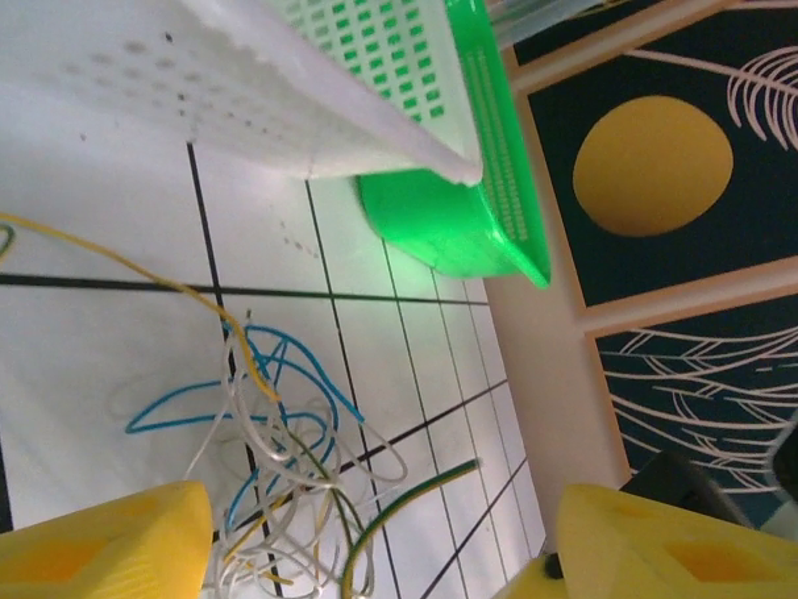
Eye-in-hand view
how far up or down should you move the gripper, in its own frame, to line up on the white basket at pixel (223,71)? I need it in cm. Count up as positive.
7.0

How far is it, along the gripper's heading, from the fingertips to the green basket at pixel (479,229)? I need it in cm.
26.9

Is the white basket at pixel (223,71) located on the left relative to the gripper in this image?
yes

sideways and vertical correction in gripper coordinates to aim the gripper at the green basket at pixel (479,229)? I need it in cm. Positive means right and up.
(6.8, -2.9)

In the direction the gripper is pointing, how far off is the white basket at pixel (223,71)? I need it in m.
0.103

